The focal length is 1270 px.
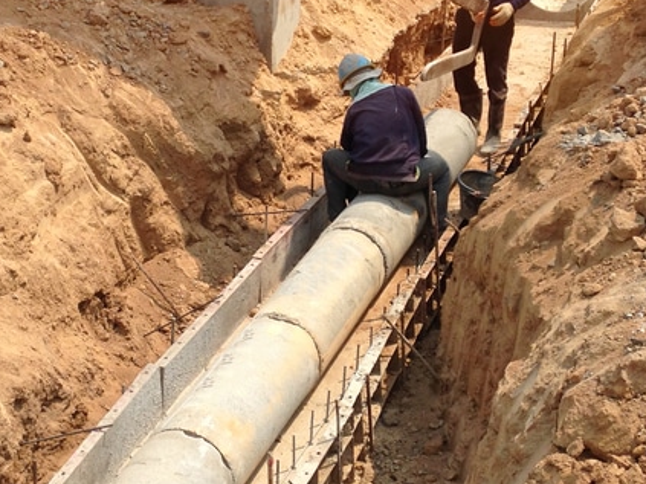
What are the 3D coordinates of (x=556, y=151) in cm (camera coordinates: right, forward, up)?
(136, 752, 53)

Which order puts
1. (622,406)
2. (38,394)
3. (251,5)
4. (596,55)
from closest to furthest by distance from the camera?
(622,406) < (38,394) < (596,55) < (251,5)

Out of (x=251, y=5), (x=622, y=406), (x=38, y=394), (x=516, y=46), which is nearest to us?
(x=622, y=406)

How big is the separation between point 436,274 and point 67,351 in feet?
8.86

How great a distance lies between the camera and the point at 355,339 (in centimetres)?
842

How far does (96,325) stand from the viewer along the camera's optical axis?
325 inches

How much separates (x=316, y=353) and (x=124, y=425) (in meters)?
1.22

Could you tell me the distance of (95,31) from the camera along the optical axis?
939 cm

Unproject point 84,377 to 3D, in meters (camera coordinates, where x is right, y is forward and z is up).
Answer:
(-1.47, 7.80, -0.84)

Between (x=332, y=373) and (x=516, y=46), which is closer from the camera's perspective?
(x=332, y=373)

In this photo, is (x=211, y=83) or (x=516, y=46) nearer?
(x=211, y=83)

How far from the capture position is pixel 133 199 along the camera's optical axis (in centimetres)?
894

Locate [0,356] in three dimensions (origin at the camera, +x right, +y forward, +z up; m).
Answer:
(-1.84, 7.20, -0.65)

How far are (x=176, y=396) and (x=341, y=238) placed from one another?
5.09 feet

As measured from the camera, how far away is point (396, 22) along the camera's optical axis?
12.8 meters

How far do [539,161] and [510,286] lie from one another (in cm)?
108

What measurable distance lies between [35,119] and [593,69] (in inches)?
149

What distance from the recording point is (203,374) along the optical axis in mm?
7159

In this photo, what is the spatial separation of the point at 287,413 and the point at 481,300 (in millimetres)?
1313

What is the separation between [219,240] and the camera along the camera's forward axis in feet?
31.6

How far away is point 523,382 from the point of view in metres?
5.74

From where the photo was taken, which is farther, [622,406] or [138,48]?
[138,48]

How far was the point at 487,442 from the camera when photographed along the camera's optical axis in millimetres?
6061
